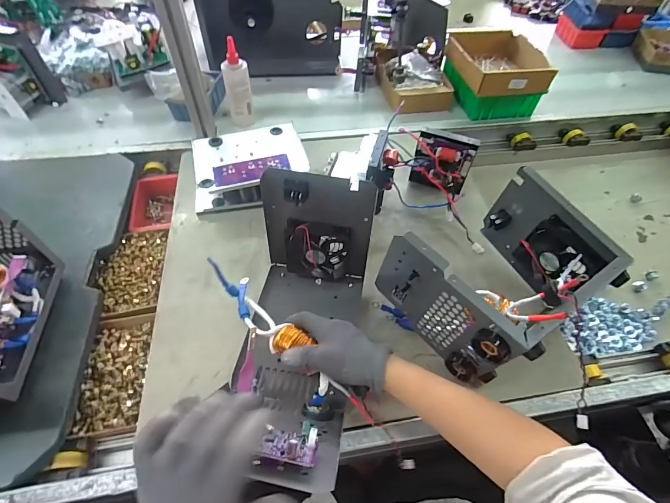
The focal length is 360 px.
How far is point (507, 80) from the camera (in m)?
0.807
